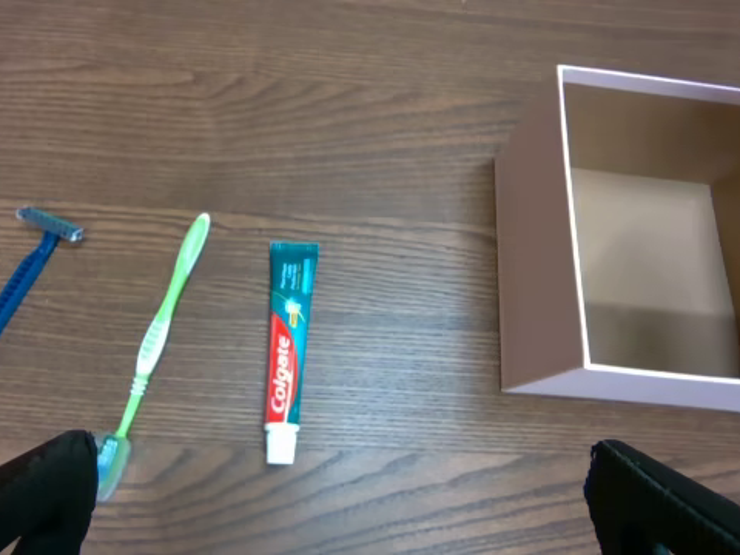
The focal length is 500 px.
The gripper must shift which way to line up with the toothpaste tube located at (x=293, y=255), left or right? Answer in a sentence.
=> From the hand's current position, the toothpaste tube is to the left.
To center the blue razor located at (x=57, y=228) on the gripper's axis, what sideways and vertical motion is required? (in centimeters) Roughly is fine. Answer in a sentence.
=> The sideways and vertical offset from the gripper's axis to the blue razor located at (x=57, y=228) is 19 centimeters to the left and 4 centimeters down.
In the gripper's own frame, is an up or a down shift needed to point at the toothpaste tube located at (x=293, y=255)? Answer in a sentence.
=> In the gripper frame, pointing straight at the toothpaste tube located at (x=293, y=255) requires the gripper to move down.
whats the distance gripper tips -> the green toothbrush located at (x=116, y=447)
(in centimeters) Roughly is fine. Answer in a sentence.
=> The Euclidean distance from the gripper fingertips to the green toothbrush is 25 centimeters.
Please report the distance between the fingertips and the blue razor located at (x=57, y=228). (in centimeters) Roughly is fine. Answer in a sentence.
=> Distance from the claw tips to the blue razor located at (x=57, y=228) is estimated at 31 centimeters.
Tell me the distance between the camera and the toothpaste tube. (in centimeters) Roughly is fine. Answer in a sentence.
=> The camera sees the toothpaste tube at a depth of 35 centimeters.
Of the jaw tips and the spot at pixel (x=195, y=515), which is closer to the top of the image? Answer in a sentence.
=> The jaw tips are nearer the top of the image than the spot at pixel (x=195, y=515).
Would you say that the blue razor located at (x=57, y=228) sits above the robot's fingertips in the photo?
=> Yes.
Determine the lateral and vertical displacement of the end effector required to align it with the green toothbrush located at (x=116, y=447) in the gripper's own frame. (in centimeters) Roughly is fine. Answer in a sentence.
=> The sideways and vertical offset from the gripper's axis to the green toothbrush located at (x=116, y=447) is 14 centimeters to the left and 15 centimeters down.
